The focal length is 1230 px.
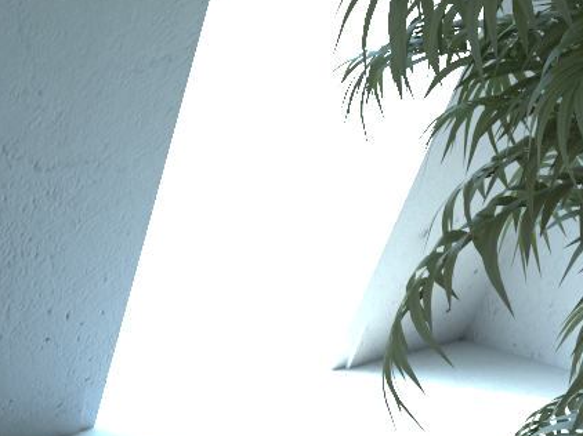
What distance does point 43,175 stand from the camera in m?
2.21

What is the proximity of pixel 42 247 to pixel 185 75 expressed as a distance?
0.45 meters

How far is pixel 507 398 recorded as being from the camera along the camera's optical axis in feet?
9.65

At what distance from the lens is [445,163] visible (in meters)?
2.82

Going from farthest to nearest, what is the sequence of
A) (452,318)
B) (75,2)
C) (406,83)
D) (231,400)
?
1. (452,318)
2. (231,400)
3. (75,2)
4. (406,83)

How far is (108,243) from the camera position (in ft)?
7.98

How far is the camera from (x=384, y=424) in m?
2.80

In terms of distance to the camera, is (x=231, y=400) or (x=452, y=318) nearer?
(x=231, y=400)

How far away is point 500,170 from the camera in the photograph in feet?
3.69

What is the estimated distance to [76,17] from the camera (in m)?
1.99

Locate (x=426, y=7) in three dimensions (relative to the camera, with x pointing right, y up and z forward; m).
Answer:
(0.10, 0.15, 0.90)

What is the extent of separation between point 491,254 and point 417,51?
0.89 feet

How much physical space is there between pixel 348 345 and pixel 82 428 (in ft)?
2.39

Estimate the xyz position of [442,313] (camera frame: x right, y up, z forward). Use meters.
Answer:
(0.39, -0.25, 3.30)

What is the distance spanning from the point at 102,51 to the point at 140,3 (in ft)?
0.36

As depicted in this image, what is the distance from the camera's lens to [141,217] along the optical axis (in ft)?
7.96

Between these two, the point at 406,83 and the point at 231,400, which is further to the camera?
the point at 231,400

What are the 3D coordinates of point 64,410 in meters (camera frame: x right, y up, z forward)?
(-0.51, -0.44, 2.76)

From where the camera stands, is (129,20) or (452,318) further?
(452,318)

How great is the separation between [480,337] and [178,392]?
0.85 meters

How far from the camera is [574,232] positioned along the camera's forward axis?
304 cm

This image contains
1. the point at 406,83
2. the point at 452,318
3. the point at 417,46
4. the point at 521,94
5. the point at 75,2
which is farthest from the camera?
the point at 452,318

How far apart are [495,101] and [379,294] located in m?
1.89
